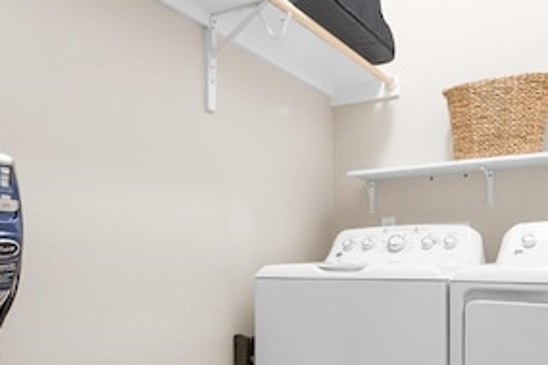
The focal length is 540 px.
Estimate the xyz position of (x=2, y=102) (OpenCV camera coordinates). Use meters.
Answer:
(-0.61, -0.17, 1.22)

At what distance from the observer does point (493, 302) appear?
147 centimetres

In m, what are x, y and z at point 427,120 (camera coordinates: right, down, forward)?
(0.66, -0.26, 2.43)

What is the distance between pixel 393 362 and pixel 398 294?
0.66 feet

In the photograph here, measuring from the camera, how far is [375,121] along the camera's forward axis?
2.56 meters

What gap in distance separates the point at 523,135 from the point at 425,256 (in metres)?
0.58

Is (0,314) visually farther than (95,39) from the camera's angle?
No

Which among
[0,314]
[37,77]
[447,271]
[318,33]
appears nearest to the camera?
[0,314]

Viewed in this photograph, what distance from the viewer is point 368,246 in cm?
216

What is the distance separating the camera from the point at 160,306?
1586mm

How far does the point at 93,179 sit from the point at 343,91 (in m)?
1.49

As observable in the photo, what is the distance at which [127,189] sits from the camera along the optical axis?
1.51m

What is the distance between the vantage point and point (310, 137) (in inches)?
97.4

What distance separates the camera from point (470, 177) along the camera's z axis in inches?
91.6

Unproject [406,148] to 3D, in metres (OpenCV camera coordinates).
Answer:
(0.58, -0.14, 2.46)

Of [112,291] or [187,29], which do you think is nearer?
[112,291]

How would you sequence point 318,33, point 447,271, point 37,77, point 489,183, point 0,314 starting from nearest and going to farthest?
1. point 0,314
2. point 37,77
3. point 447,271
4. point 318,33
5. point 489,183

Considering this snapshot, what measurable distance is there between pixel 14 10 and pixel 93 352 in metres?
0.85

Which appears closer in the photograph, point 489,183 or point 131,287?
point 131,287

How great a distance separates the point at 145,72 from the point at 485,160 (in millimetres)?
1292

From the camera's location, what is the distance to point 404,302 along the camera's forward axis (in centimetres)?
158

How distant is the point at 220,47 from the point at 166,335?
0.98m

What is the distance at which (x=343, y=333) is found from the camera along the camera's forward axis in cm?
166
